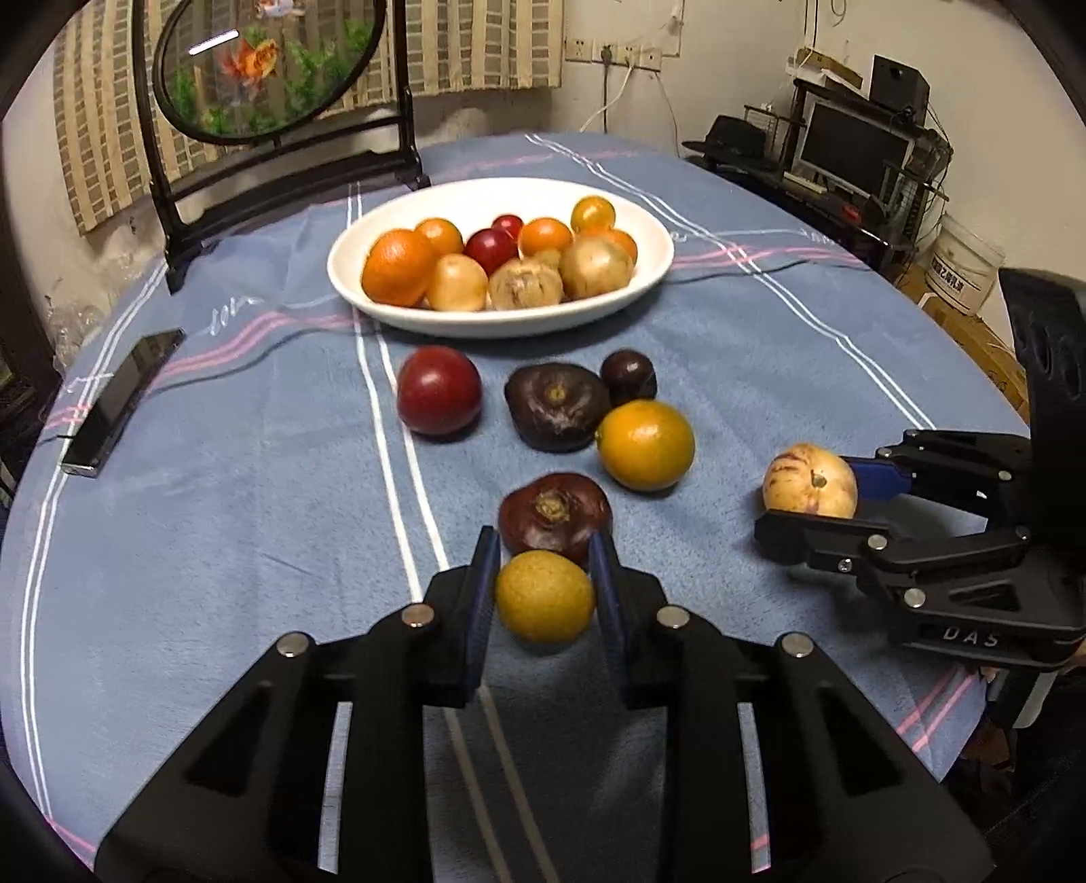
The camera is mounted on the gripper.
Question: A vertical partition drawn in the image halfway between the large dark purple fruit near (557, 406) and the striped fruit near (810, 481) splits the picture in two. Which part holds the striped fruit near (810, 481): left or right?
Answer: right

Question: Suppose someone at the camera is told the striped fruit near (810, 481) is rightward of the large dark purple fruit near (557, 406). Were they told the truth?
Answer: yes

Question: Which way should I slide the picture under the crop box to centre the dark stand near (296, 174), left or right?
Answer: right

